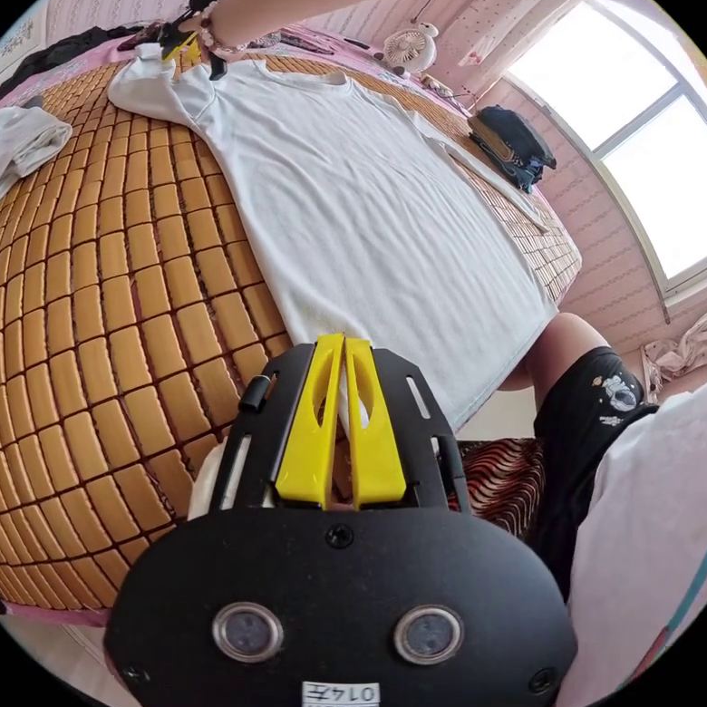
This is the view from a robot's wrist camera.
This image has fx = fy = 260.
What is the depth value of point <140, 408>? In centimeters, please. 11.5
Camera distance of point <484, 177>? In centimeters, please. 46.7
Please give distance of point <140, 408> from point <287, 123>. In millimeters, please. 351
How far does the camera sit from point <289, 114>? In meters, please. 0.247
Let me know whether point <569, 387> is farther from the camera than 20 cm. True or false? True
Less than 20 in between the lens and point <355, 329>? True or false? True
